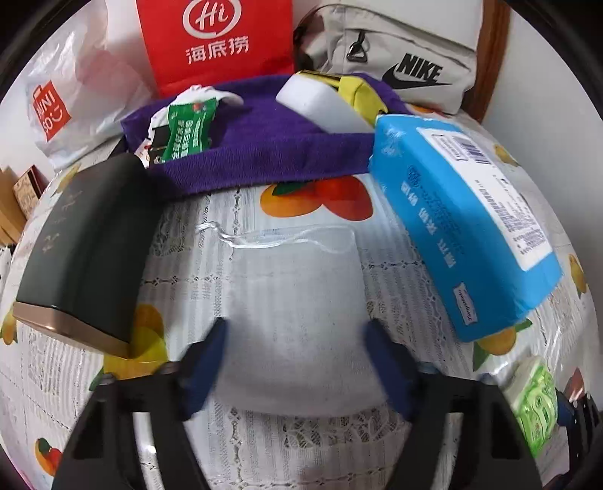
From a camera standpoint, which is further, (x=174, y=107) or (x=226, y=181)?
(x=174, y=107)

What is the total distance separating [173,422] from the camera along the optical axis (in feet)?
0.15

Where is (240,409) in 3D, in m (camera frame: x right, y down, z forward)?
(-0.029, 0.074, 0.096)

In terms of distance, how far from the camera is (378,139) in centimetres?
14.5

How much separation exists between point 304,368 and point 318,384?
0.01 metres

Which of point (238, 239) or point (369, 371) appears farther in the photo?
point (238, 239)

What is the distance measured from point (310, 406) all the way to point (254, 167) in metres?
0.15

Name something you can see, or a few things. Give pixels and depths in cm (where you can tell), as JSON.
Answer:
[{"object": "dark green box", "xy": [87, 241]}, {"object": "white sponge", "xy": [320, 101], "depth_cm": 13.1}, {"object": "purple cloth bin", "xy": [271, 150], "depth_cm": 14.7}, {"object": "fruit-print tablecloth", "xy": [263, 444], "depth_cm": 8.7}, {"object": "red paper bag", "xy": [214, 38]}, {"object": "grey waist bag", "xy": [396, 52]}]

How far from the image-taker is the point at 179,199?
6.55 inches

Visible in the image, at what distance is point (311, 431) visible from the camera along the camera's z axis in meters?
0.09

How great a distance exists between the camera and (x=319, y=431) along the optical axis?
9.1 cm

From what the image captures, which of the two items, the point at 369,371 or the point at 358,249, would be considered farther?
the point at 358,249

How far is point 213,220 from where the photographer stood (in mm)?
156

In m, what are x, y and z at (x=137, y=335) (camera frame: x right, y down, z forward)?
(-0.099, 0.046, 0.113)

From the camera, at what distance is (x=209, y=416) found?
0.09 meters

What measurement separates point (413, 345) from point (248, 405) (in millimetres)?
94

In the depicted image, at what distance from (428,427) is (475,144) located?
0.19 metres

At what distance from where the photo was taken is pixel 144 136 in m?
0.21
